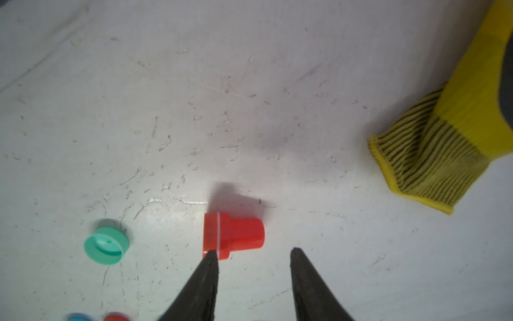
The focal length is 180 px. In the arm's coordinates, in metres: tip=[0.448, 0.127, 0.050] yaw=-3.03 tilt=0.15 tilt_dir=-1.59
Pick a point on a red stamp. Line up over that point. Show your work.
Red stamp: at (233, 236)
Where the gripper would land: (253, 226)
Error right in the image ≈ -0.013 m
Error up in the image ≈ -0.003 m
Image right, in the arm's axes = (cos(yaw), sin(yaw)) = (cos(-3.03), sin(-3.03)) = (-0.994, -0.111)
Image up, in the arm's axes = (-sin(yaw), cos(yaw)) = (0.111, -0.994)
Move = error right × image right + error up × image up = -0.013 × (-0.994, -0.111) + (-0.003) × (0.111, -0.994) = (0.013, 0.004) m
New position = tip + move = (0.448, 0.127) + (0.013, 0.004) = (0.461, 0.131) m
Distance to move = √(0.013² + 0.004²) = 0.014 m
Lined up before the move (within 0.02 m)? 0.014 < 0.02, so yes
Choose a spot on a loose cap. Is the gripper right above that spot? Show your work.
Loose cap: at (107, 245)
Where the gripper would land: (253, 226)
Error right in the image ≈ -0.108 m
Error up in the image ≈ -0.022 m
Image right, in the arm's axes = (cos(yaw), sin(yaw)) = (cos(-3.03), sin(-3.03)) = (-0.994, -0.111)
Image up, in the arm's axes = (-sin(yaw), cos(yaw)) = (0.111, -0.994)
Move = error right × image right + error up × image up = -0.108 × (-0.994, -0.111) + (-0.022) × (0.111, -0.994) = (0.105, 0.034) m
New position = tip + move = (0.448, 0.127) + (0.105, 0.034) = (0.553, 0.161) m
Distance to move = √(0.105² + 0.034²) = 0.110 m
Lined up (within 0.02 m)? 0.110 ≥ 0.02, so no
